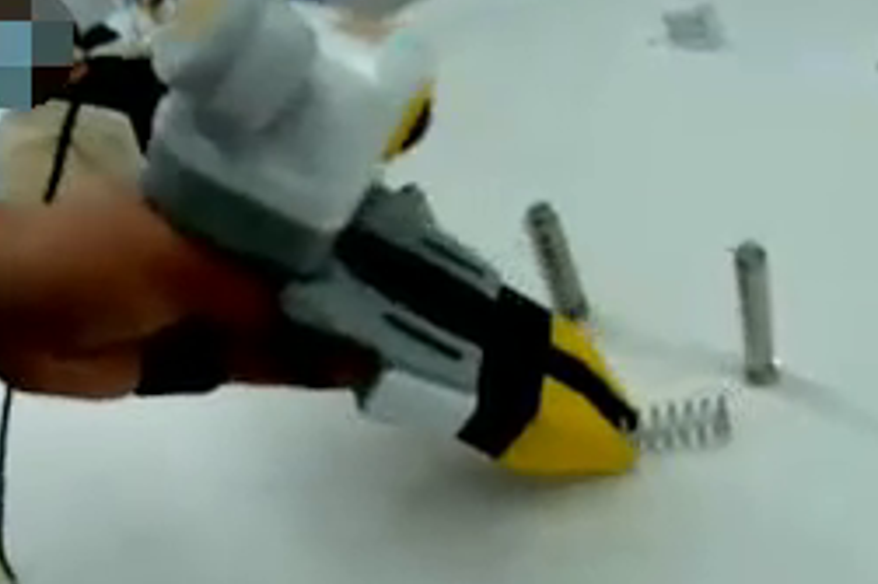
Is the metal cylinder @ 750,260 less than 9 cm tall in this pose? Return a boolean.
true
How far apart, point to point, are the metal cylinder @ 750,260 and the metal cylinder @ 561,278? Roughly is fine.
10 cm
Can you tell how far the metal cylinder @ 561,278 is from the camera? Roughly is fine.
31 cm
